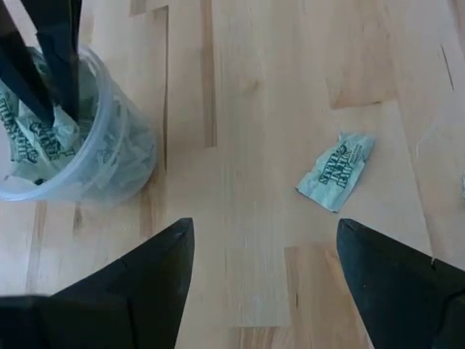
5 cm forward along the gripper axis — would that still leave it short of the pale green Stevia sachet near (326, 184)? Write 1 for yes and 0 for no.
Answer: 1
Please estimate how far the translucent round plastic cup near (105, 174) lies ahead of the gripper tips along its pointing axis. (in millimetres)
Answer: 88
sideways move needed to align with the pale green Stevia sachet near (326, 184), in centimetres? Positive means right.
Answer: 4.8
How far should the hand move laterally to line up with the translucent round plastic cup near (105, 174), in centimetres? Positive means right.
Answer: -9.4
